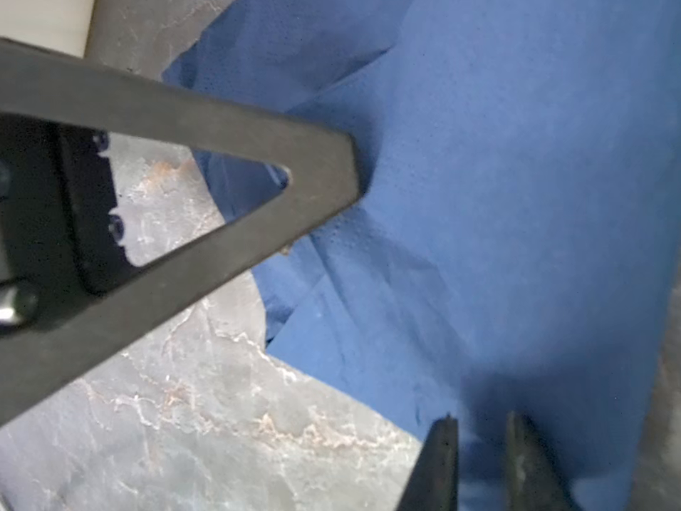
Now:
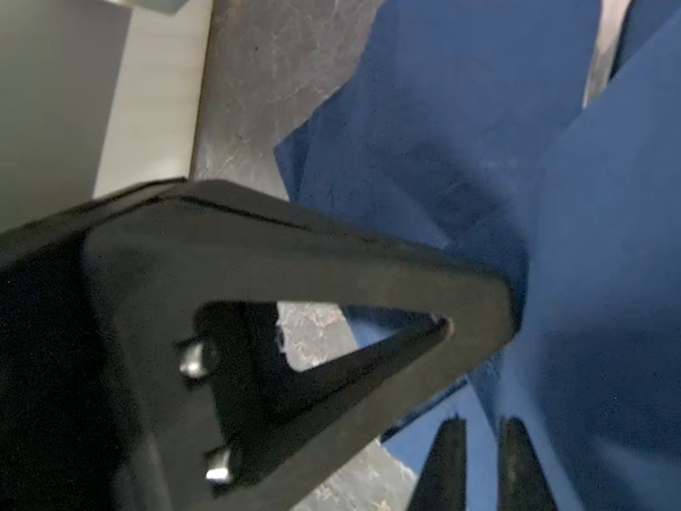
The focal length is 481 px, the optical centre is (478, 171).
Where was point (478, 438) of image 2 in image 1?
[354, 309]
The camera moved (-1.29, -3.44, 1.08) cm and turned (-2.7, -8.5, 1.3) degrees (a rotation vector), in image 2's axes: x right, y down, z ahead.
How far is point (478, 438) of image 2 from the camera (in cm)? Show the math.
Match in image 1: (354, 309)
Lens distortion: small, but non-square pixels can throw off triangulation
Estimated depth ~ 12.2 cm
